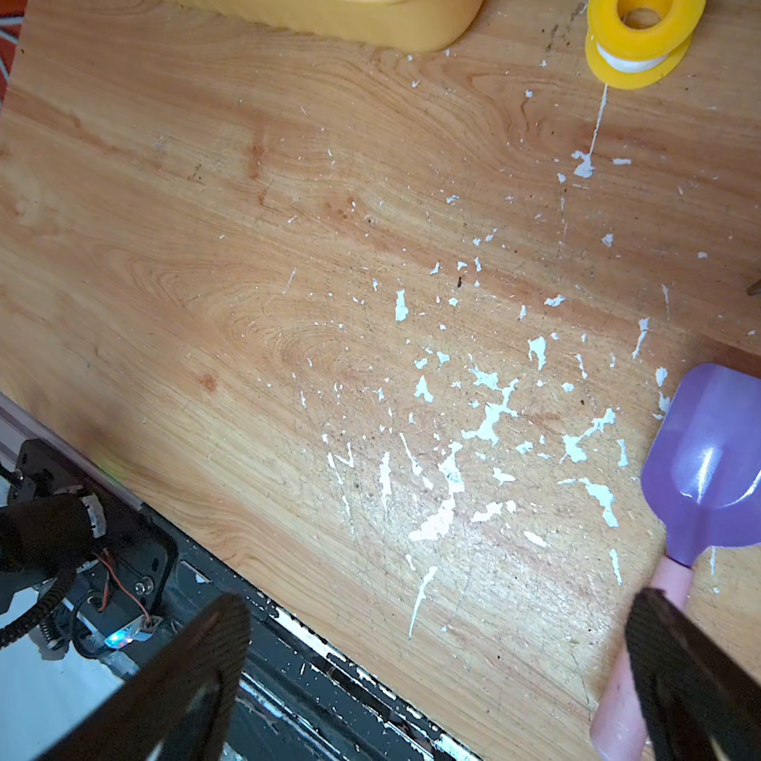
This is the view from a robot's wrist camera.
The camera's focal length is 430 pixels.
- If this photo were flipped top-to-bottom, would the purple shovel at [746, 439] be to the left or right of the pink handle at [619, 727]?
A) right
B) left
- A
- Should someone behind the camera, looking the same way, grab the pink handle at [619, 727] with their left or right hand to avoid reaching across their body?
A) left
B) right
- B
